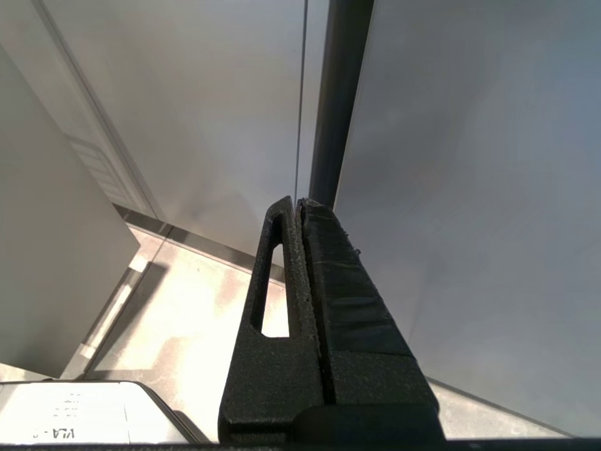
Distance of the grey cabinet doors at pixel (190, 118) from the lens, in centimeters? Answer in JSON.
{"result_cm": 51.3}
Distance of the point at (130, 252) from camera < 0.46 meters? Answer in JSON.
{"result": false}
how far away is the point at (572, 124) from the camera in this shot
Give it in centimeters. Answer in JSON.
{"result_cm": 24.5}
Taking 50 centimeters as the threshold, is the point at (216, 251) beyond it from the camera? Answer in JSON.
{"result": true}
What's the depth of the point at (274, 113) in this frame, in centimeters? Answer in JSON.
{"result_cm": 45.4}
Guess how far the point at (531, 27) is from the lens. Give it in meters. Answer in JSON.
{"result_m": 0.208}
